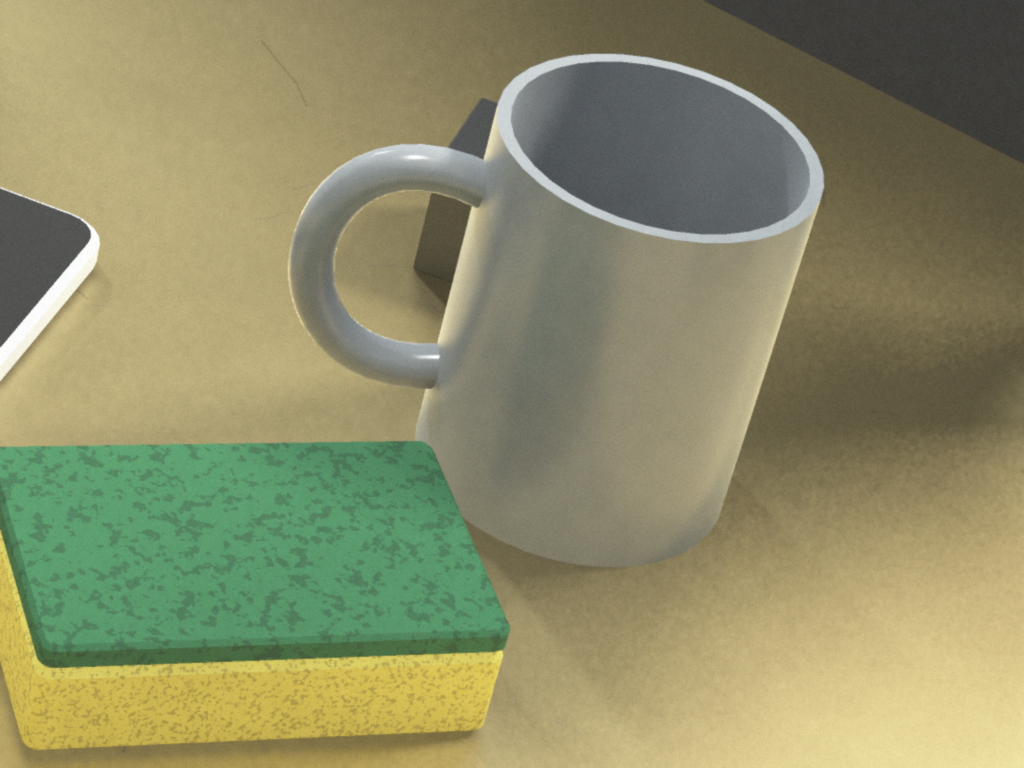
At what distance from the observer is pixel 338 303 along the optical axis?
77.6 centimetres

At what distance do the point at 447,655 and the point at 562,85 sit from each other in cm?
13.9

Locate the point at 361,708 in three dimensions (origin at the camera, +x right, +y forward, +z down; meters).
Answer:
(-0.030, 0.711, 0.064)

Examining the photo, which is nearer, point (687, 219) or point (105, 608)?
point (105, 608)

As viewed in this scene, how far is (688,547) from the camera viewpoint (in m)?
0.790

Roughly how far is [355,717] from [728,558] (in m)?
0.116

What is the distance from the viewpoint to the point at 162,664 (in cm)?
68.9

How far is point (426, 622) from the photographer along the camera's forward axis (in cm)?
70.7

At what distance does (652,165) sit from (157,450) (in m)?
0.138

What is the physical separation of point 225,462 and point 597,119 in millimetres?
121

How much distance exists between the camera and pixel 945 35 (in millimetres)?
1119

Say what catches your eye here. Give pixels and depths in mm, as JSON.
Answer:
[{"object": "mug", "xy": [585, 306], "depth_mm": 741}]

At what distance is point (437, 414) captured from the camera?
2.572 feet

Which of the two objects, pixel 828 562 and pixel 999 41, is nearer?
pixel 828 562

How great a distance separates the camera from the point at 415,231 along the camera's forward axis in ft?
2.852

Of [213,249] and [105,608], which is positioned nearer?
[105,608]

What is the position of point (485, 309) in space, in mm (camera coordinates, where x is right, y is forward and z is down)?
(-6, 759, -16)

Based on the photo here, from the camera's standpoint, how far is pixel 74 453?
72.5cm
